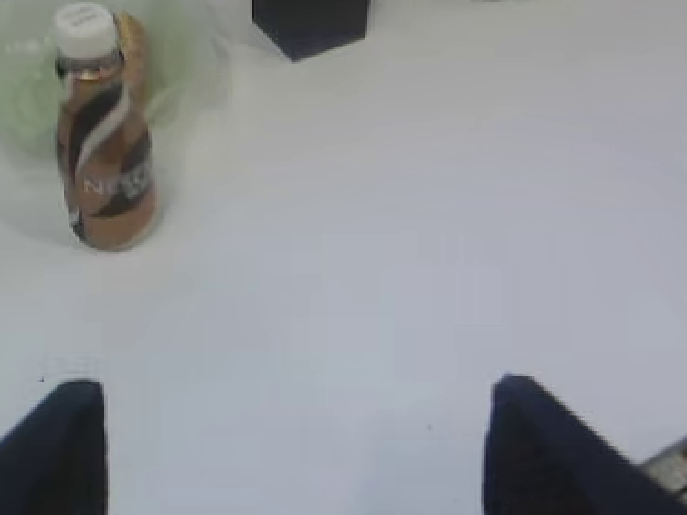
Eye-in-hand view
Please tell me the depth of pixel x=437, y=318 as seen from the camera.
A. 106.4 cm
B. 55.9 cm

B

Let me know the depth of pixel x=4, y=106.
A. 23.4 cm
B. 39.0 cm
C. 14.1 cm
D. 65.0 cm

D

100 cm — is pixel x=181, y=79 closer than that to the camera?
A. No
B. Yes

B

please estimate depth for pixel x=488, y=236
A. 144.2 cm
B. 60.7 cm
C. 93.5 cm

B

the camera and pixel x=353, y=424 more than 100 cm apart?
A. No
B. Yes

A

